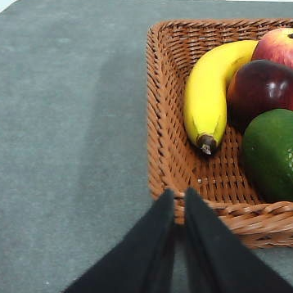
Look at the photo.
Prompt: How much farther forward along the tool axis is the yellow banana located at (208, 92) than the fingertips? Use inches. Leave out the unit.
Response: 7.7

Prompt: How far does the hand need to go straight ahead to be even with the dark red-purple fruit located at (266, 85)? Use inches. Leave out the unit.
Response: 7.1

Prompt: What's the left-right separation from the fingertips to the brown wicker basket located at (166, 158)? Use inches. Leave out the unit. Use signs: + is left.
Response: 0.4

Prompt: Give the depth of the avocado located at (292, 155) relative to the camera. Use inches. Leave out the unit.
Response: 9.2

Prompt: How far does the TCP still need to travel forward to reach the level of the brown wicker basket located at (166, 158)? Use inches. Leave out the unit.
Response: 3.6

Prompt: Which way is the avocado located at (292, 155) from the gripper, left or right?
Response: right

Prompt: left or right of the jaws: the red-orange fruit located at (289, 52)
Response: right

Prompt: Does the yellow banana located at (208, 92) lie left or right of the jaws?
Response: right

